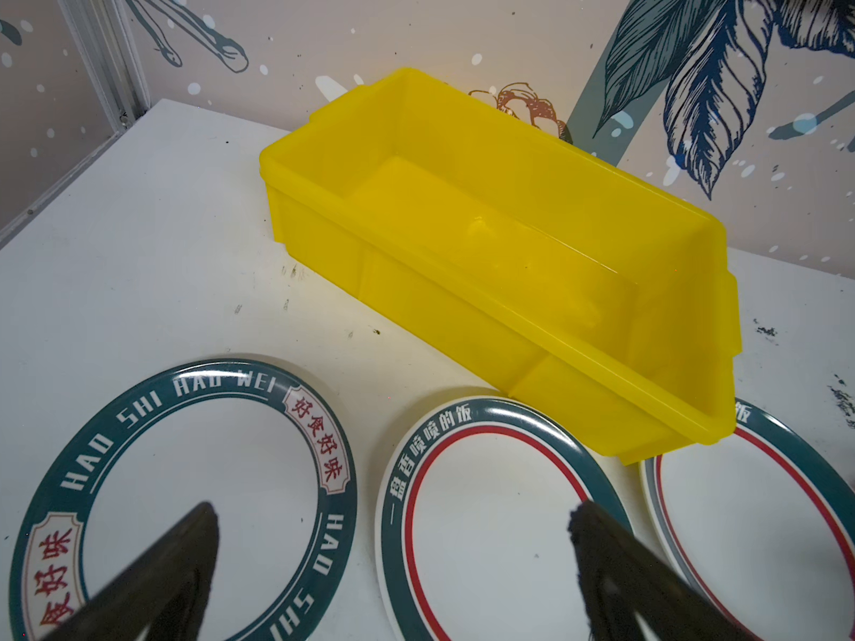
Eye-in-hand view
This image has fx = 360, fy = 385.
Is the yellow plastic bin seen at (x=539, y=263) down or up from the white plate seen at (x=489, y=477) as it appears in the image?
up

Tell me: which way should the gripper move sideways to line up with the yellow plastic bin seen at (x=539, y=263), left or right?
right

Should the gripper move right or left so that it ends up closer to the white plate seen at (x=489, y=477)?
right

When the yellow plastic bin seen at (x=539, y=263) is moved over to the white plate seen at (x=489, y=477), does it end up farther from the camera or closer to it?
closer

